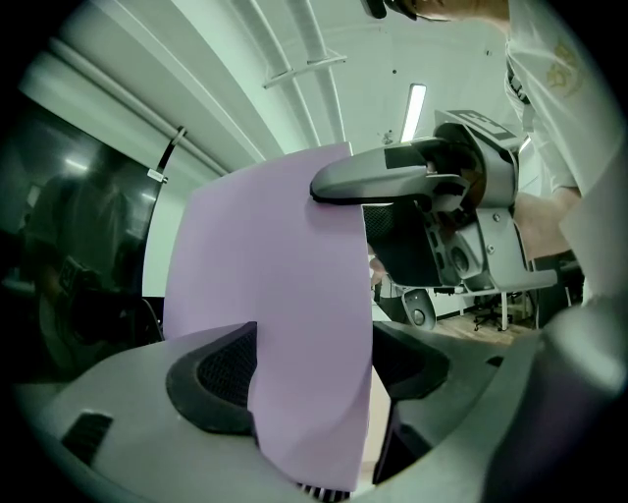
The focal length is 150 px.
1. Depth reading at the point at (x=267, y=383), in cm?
About 7.4cm.
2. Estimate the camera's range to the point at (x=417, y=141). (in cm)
About 7.6cm.
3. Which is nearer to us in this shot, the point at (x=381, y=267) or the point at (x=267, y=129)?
The point at (x=381, y=267).
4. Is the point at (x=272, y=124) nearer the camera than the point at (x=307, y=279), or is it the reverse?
The point at (x=307, y=279).
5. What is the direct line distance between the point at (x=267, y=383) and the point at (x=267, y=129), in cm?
About 112.8cm.
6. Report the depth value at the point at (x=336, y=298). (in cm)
About 8.1cm.
